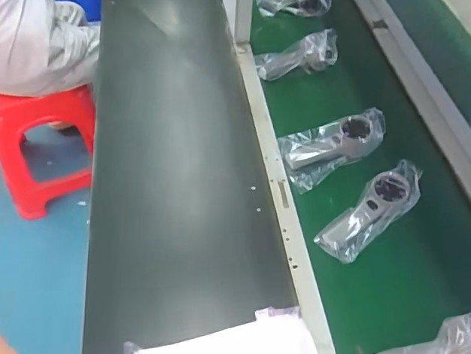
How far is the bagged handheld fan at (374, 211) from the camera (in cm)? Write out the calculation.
Edges: (326, 252), (419, 169)
Actual size ≈ 19.7 cm
Apparent size = √((419 − 326)² + (252 − 169)²) = 125 px
Focal length ≈ 430 px
Distance = focal length × actual size ÷ apparent size = 430 × 19.7 ÷ 125 = 67.8 cm
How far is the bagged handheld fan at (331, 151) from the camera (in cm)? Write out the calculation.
Edges: (283, 164), (385, 131)
Actual size ≈ 19.3 cm
Apparent size = √((385 − 283)² + (164 − 131)²) = 107 px
Distance = focal length × actual size ÷ apparent size = 430 × 19.3 ÷ 107 = 77.6 cm
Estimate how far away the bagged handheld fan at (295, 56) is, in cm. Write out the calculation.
Edges: (256, 70), (336, 46)
Actual size ≈ 18.0 cm
Apparent size = √((336 − 256)² + (70 − 46)²) = 84 px
Distance = focal length × actual size ÷ apparent size = 430 × 18.0 ÷ 84 = 92.1 cm
